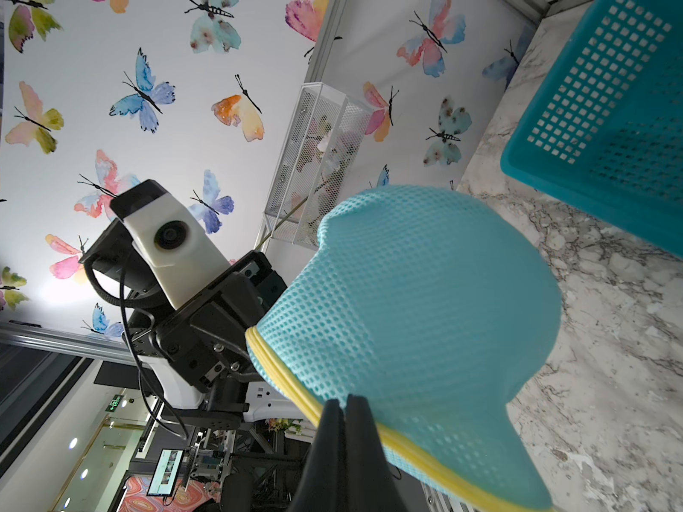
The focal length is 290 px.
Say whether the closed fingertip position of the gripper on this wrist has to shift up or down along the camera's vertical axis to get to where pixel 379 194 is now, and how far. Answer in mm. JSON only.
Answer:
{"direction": "up", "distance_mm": 78}

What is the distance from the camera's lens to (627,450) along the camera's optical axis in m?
0.29

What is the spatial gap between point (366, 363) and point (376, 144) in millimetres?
653

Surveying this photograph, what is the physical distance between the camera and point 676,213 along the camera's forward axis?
304 millimetres

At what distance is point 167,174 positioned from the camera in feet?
2.11

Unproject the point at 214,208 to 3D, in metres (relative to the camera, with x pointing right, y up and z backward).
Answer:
(-0.305, 0.108, -0.686)

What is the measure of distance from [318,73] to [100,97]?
17.44 inches

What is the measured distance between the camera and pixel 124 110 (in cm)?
58.7

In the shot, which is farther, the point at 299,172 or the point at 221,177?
the point at 221,177

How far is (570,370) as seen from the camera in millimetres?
360

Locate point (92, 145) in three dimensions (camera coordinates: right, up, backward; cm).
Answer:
(-52.9, 22.0, -60.1)

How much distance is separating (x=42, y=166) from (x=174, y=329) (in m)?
0.70

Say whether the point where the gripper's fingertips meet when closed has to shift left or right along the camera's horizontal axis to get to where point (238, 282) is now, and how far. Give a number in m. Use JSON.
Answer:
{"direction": "left", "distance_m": 0.070}

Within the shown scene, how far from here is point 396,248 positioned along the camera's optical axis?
0.12m

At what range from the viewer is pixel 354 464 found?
66 mm

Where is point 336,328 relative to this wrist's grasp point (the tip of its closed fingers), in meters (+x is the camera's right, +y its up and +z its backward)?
(-0.002, 0.026, -0.008)

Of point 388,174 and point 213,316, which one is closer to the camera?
point 213,316

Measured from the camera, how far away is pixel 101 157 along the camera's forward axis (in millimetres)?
612

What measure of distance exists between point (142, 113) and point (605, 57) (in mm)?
784

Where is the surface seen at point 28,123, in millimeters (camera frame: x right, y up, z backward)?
(-632, 249, -569)

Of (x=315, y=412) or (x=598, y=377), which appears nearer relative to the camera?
(x=315, y=412)

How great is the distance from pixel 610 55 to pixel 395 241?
0.45 metres

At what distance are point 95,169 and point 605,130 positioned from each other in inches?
36.23

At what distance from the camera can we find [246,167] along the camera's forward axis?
0.66m

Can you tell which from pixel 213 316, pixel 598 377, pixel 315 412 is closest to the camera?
pixel 315 412

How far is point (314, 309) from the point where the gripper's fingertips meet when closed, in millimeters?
35

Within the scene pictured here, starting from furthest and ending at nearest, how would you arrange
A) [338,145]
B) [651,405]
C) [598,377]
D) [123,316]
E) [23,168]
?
[23,168], [338,145], [598,377], [651,405], [123,316]
